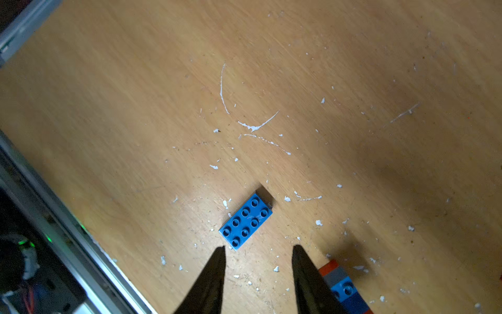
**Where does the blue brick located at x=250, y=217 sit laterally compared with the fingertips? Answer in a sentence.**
With respect to the gripper tips, the lateral displacement of the blue brick located at x=250, y=217 is 0.006 metres to the left.

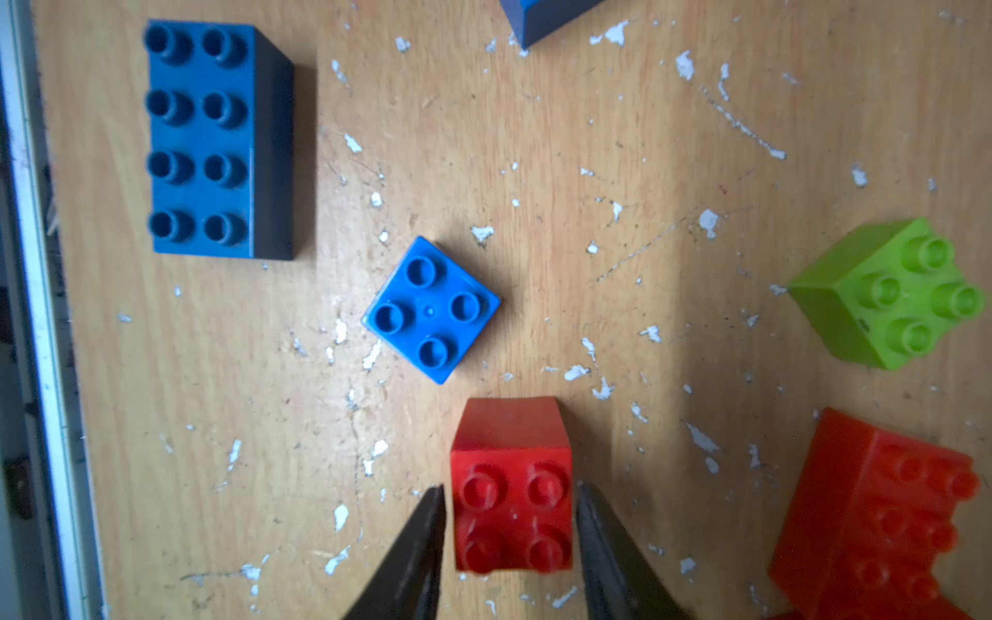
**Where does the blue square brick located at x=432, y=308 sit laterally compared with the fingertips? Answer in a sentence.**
With respect to the gripper tips, the lateral displacement of the blue square brick located at x=432, y=308 is 0.022 metres to the left.

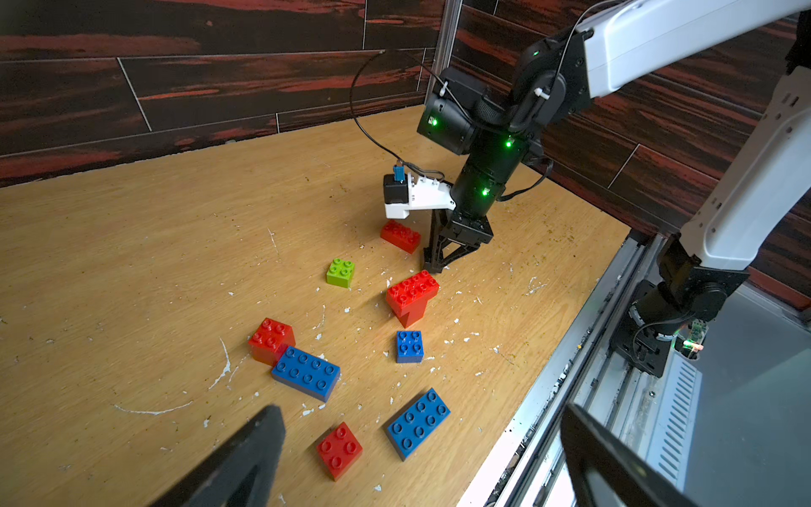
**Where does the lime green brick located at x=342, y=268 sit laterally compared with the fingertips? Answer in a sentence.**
With respect to the gripper tips, the lateral displacement of the lime green brick located at x=342, y=268 is 0.101 metres to the left.

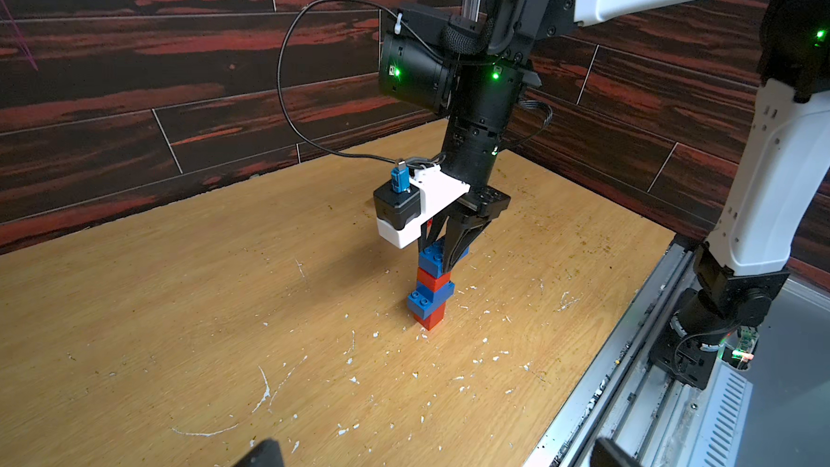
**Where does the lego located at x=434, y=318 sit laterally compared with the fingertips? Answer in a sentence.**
With respect to the gripper tips, the lateral displacement of the lego located at x=434, y=318 is 0.008 metres to the right.

